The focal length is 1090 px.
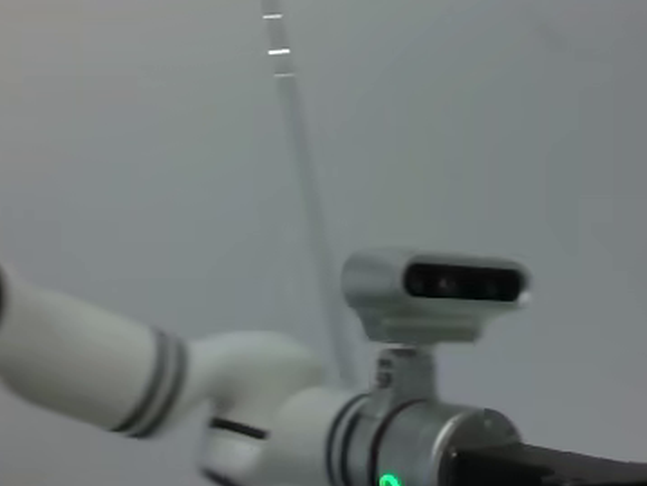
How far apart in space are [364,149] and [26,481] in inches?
14.41

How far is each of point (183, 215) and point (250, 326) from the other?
0.338 ft

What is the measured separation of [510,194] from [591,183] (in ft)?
0.24

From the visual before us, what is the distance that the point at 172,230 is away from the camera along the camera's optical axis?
876mm

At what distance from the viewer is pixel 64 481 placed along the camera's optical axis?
85.2cm

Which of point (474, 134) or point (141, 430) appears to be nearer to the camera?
point (141, 430)

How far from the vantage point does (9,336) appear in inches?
21.11

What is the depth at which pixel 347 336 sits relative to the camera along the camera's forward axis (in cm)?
89.7

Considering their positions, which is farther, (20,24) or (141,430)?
(20,24)

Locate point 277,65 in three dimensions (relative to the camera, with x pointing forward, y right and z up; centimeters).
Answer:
(89.1, -3.8, 14.5)

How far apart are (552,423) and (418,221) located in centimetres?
20.6

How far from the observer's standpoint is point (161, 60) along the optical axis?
0.88 metres

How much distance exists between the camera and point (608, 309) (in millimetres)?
934

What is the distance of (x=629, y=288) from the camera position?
0.94 metres

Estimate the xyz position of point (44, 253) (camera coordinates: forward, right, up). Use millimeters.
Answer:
(857, -214, -8)

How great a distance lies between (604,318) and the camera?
36.75 inches

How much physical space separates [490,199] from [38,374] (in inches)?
18.64

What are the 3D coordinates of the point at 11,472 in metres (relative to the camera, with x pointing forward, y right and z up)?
(0.846, -0.232, -0.171)

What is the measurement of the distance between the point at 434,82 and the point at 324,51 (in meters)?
0.10

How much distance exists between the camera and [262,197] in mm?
888

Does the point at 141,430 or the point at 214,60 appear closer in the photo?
the point at 141,430
